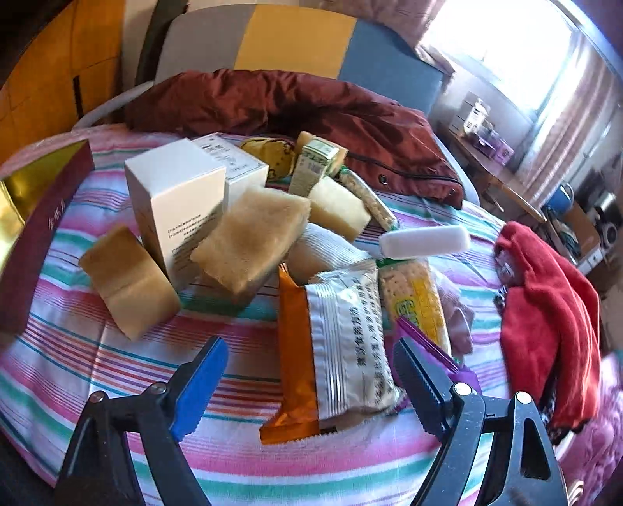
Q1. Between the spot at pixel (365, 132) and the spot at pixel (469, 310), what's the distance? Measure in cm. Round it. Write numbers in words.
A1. Twenty-eight centimetres.

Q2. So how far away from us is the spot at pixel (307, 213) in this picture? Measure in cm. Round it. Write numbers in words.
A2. Fifteen centimetres.

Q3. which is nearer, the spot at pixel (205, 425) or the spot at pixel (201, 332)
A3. The spot at pixel (205, 425).

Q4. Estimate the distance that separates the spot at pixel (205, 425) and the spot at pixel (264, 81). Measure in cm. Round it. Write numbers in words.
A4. Forty-one centimetres.

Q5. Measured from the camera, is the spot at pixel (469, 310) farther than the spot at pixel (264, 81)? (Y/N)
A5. N.

